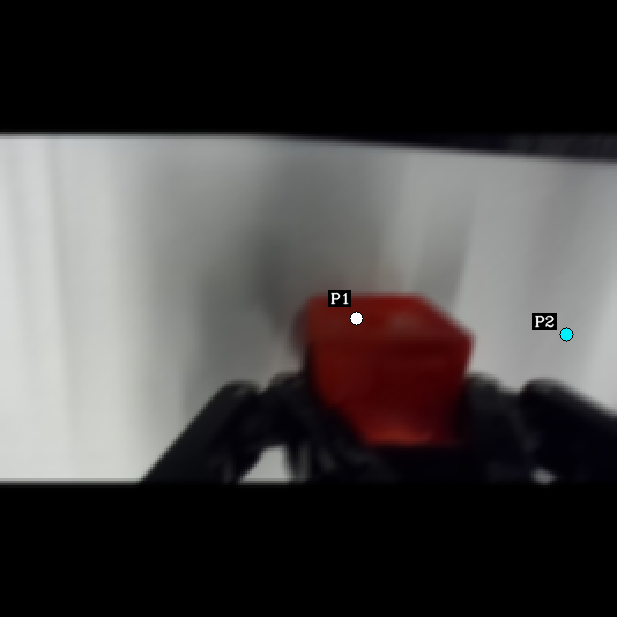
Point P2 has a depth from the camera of 19 centimetres.
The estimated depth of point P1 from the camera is 13 centimetres.
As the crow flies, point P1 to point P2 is 14 centimetres.
